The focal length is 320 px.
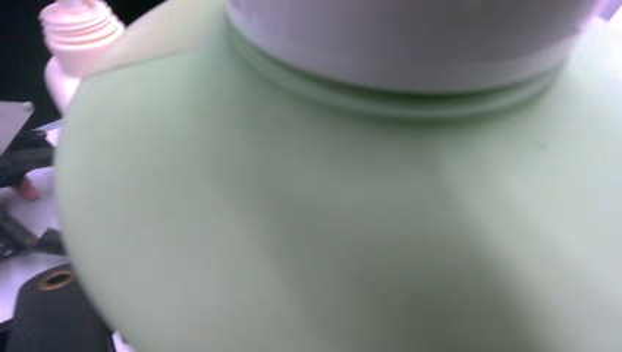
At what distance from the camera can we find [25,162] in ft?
0.921

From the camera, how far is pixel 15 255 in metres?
0.253

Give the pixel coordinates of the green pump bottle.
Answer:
(330, 220)

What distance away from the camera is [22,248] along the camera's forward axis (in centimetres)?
25.2

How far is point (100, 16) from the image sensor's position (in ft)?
1.385
